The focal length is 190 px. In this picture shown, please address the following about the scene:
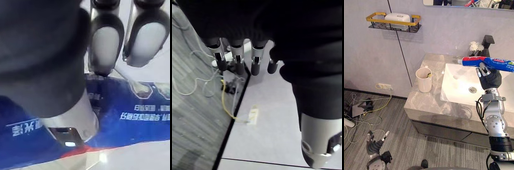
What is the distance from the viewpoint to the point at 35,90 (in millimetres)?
68

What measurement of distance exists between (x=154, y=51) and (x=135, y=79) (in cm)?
34.2

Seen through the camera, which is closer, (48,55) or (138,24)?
(48,55)

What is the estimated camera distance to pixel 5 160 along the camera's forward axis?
105mm

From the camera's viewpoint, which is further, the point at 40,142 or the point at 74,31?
the point at 40,142

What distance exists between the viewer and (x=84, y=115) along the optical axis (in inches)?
4.13

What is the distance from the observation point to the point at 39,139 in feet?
0.365

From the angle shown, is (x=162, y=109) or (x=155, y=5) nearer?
(x=155, y=5)

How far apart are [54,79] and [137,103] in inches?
4.37

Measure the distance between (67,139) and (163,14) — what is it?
91 mm

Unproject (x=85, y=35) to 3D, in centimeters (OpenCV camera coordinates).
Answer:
(0.0, -2.0, 8.2)

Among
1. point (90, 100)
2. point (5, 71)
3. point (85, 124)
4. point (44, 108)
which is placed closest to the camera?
point (5, 71)

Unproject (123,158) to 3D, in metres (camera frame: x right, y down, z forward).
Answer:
(0.113, 0.218, 0.556)

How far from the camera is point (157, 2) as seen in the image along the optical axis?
0.113 m

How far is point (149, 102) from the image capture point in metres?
0.170

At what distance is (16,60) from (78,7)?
30 millimetres

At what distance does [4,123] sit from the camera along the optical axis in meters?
0.102

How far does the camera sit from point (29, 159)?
0.366 feet

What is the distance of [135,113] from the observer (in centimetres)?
16.1

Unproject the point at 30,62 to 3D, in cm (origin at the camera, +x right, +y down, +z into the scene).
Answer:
(-1.8, -0.7, 6.1)

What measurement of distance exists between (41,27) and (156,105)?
0.142m

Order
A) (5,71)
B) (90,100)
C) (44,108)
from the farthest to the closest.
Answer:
(90,100)
(44,108)
(5,71)

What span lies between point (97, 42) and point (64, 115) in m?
0.069
